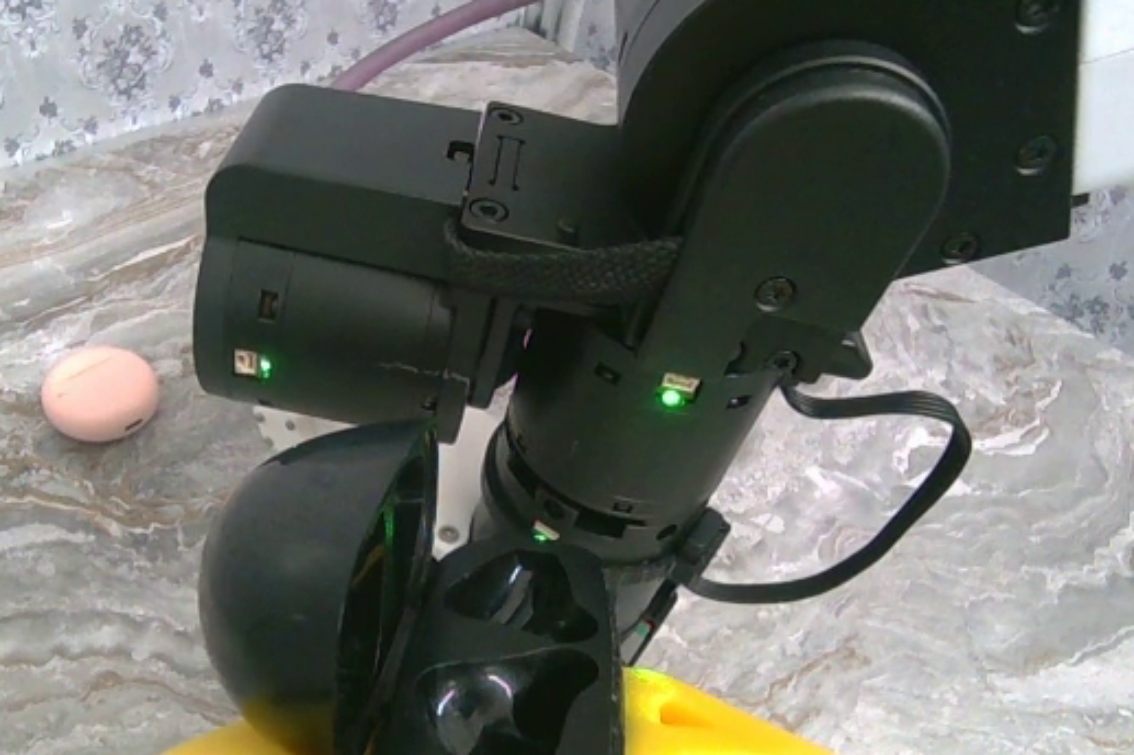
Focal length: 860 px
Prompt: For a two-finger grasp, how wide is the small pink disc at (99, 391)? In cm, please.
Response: I'd say 4.8 centimetres.

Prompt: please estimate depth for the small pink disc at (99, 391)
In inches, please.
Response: Around 15.0 inches.

